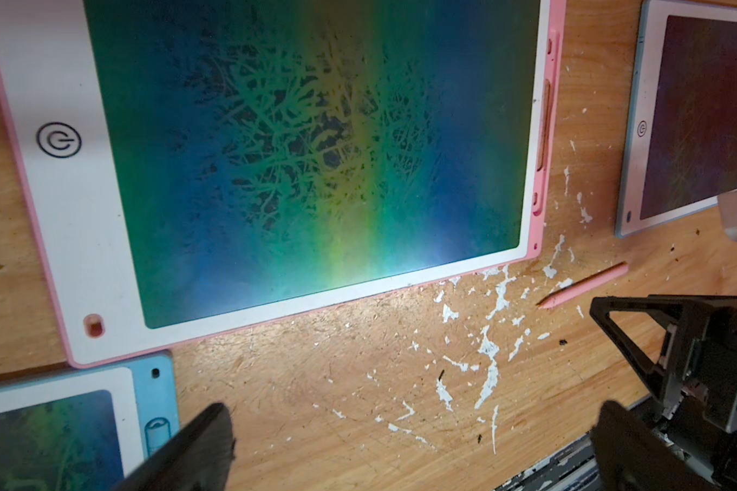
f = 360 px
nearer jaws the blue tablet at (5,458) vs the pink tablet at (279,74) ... the pink tablet
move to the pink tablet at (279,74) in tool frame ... left: 2.5 inches; up: 2.6 inches; forward: 4.8 inches
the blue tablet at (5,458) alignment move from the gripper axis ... left: 6.8 inches; down: 2.7 inches
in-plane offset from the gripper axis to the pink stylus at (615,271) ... right: 7.6 inches; down: 4.4 inches
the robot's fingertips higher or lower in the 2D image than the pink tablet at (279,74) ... lower
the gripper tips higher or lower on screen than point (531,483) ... higher
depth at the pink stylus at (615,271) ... 13.7 inches
